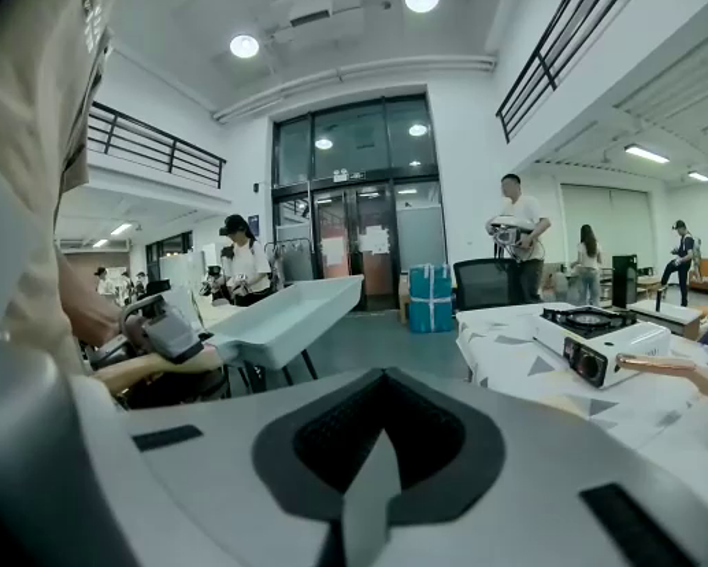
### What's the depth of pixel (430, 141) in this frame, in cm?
333.1 cm.

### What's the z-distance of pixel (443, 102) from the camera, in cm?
284.4 cm.

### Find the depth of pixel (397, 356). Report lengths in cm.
212.3 cm.

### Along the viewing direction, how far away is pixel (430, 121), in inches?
126.4 in.

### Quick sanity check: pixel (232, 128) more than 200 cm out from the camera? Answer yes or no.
Yes.

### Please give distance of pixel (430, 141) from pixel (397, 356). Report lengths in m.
3.898 m.

